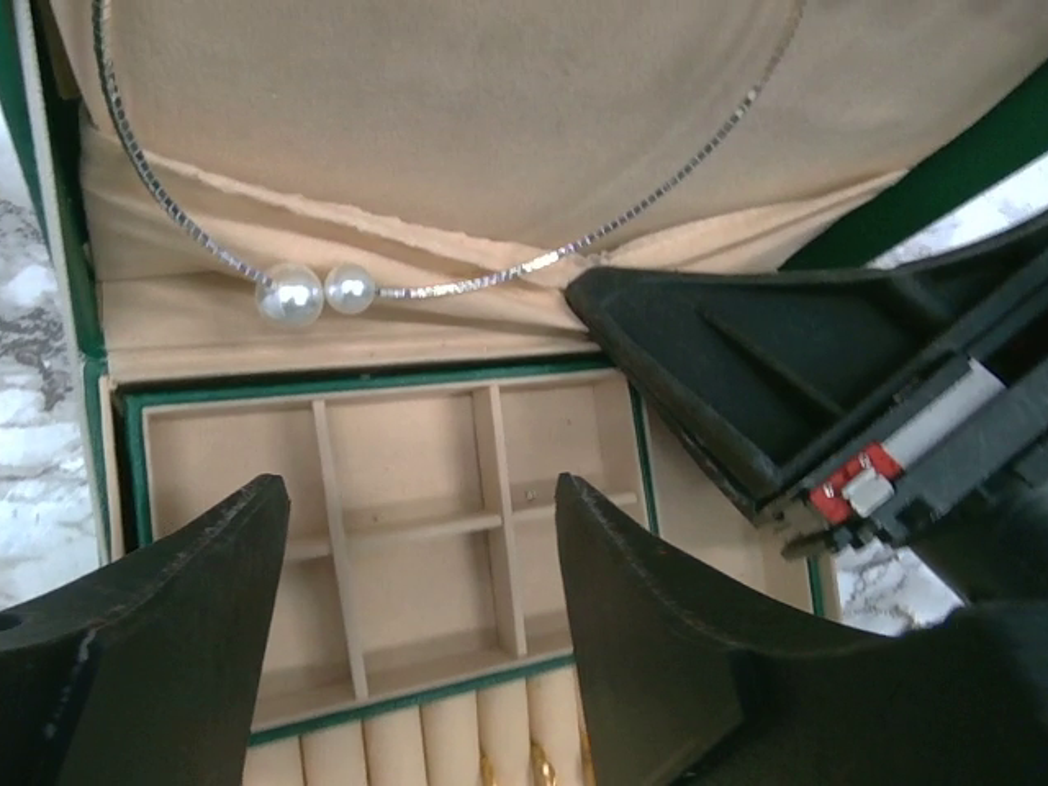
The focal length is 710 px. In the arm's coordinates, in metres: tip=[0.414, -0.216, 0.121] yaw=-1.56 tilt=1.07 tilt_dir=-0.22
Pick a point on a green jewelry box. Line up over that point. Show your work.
Green jewelry box: at (420, 449)
Going straight down, the gripper lands at: (348, 496)
Offset right in the picture ≈ 0.021 m
Offset up in the picture ≈ 0.014 m
Picture right, in the arm's axes = (cos(yaw), sin(yaw)) = (cos(-1.56), sin(-1.56)) = (0.011, -1.000)
Picture up, in the arm's axes = (-sin(yaw), cos(yaw)) = (1.000, 0.011)
Move = offset right × picture right + offset up × picture up = 0.021 × (0.011, -1.000) + 0.014 × (1.000, 0.011) = (0.014, -0.021) m
Target = tip + move = (0.414, -0.216) + (0.014, -0.021) = (0.428, -0.237) m
Length of the move = √(0.014² + (-0.021)²) = 0.025 m
Already lined up (within 0.02 m)? 0.025 ≥ 0.02, so no
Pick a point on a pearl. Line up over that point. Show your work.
Pearl: at (290, 298)
Going straight down, the gripper lands at: (348, 496)
Offset right in the picture ≈ -0.027 m
Offset up in the picture ≈ 0.042 m
Picture right, in the arm's axes = (cos(yaw), sin(yaw)) = (cos(-1.56), sin(-1.56)) = (0.011, -1.000)
Picture up, in the arm's axes = (-sin(yaw), cos(yaw)) = (1.000, 0.011)
Move = offset right × picture right + offset up × picture up = -0.027 × (0.011, -1.000) + 0.042 × (1.000, 0.011) = (0.042, 0.027) m
Target = tip + move = (0.414, -0.216) + (0.042, 0.027) = (0.456, -0.189) m
Length of the move = √(0.042² + 0.027²) = 0.050 m
Already lined up (within 0.02 m)? 0.050 ≥ 0.02, so no
